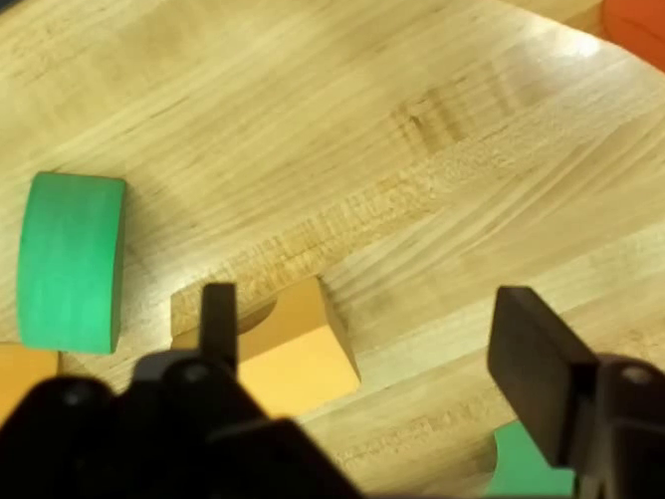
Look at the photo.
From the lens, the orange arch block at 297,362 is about 30 cm away.
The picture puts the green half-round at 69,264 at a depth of 26 cm.
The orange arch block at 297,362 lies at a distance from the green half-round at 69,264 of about 10 cm.
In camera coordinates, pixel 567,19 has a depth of 29 cm.
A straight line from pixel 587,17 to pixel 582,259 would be 11 cm long.
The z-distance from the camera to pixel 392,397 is 37 cm.
